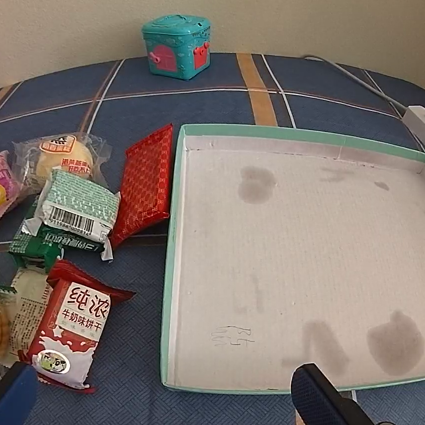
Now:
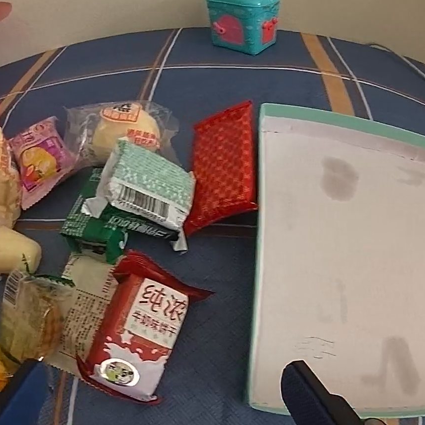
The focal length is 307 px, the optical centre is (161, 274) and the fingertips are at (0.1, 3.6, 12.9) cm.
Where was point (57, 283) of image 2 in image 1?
[3, 291]
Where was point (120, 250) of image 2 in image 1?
[56, 262]
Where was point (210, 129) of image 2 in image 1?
[137, 153]
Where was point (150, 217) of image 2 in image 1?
[77, 232]
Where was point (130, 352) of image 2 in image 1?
[62, 344]
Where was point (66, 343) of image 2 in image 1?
[14, 344]
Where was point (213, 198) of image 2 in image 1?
[133, 212]
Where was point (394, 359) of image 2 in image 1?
[317, 341]
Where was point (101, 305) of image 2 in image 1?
[41, 310]
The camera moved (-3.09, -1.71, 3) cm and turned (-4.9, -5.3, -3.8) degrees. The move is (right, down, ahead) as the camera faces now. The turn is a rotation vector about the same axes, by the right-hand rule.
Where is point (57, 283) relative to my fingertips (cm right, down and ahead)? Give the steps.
In image 1: (3, 291)
Lens distortion: large, but it mostly cancels out here
With the camera's turn undone = (3, 291) rotated by (4.9, 5.3, 3.8) degrees = (37, 255)
Disparity in y = 255 - 283 = -28 px
Pixels from centre = 255 - 274 = -19 px
Depth = (focal length * move down - pixels from centre * move ahead) / disparity = (307 * (-1.71) - (-19) * 3) / (-28) = (-524.97 - (-57)) / (-28) = -467.97 / (-28) = 16.7 cm
Right of the camera ~ -5.9 cm
Down from the camera ~ 0.5 cm
From the fingertips = (right, down, depth) - fingertips = (-5.9, 0.5, 16.7) - (0.1, 3.6, 12.9) = (-6.0, -3.1, 3.8) cm
If I closed now, would that point be between the fingertips? no
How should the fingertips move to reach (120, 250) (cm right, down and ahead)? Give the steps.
In image 1: (56, 262)
Lens distortion: too large to triangulate
Depth ~ 20.8 cm
Right of the camera = (x - centre x) * depth / focal length = (120 - 161) * 20.8 / 307 = -2.8 cm
Down from the camera = (y - centre y) * depth / focal length = (250 - 274) * 20.8 / 307 = -1.6 cm
From the fingertips = (right, down, depth) - fingertips = (-2.8, -1.6, 20.8) - (0.1, 3.6, 12.9) = (-2.9, -5.2, 7.9) cm
If I closed now, would that point be between the fingertips? no
